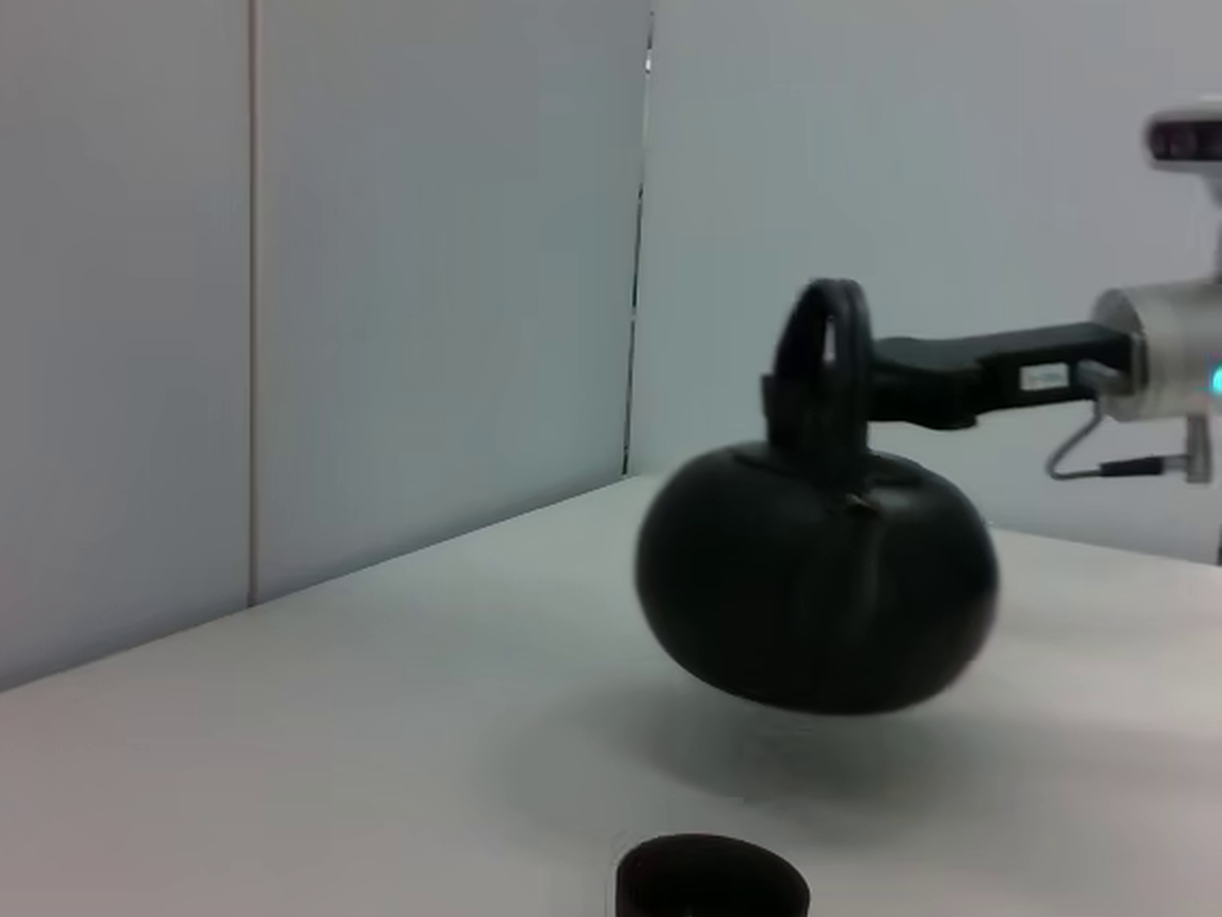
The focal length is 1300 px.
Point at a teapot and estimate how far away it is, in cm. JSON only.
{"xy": [821, 571], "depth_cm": 39.9}
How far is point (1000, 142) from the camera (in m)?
0.816
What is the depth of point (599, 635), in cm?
62.3
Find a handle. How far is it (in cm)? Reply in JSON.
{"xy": [817, 400], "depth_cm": 42.1}
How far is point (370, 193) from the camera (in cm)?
69.0
